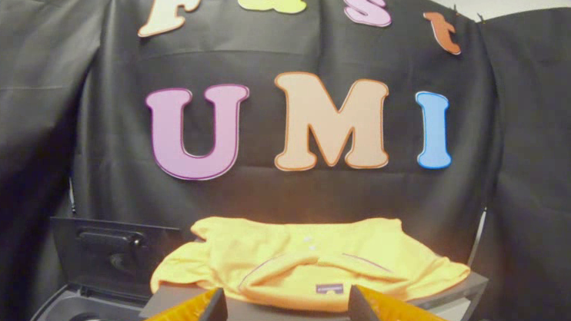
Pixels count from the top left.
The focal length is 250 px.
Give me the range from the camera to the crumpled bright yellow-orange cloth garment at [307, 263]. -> ~232 millimetres
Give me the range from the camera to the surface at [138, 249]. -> ~399 millimetres
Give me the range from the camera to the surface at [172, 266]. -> ~234 millimetres
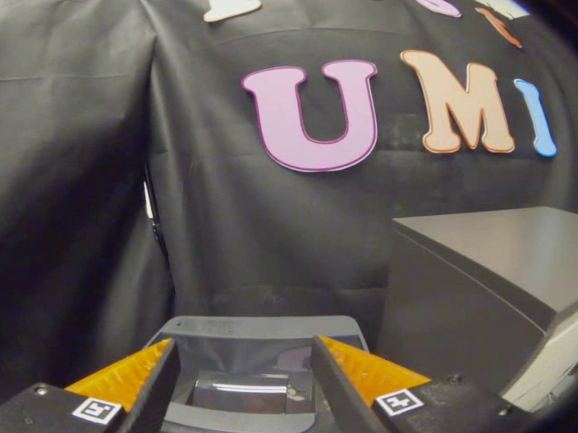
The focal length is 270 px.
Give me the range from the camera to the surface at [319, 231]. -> ~298 millimetres
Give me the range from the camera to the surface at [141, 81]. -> ~262 millimetres
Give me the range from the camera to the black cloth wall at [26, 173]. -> ~173 millimetres
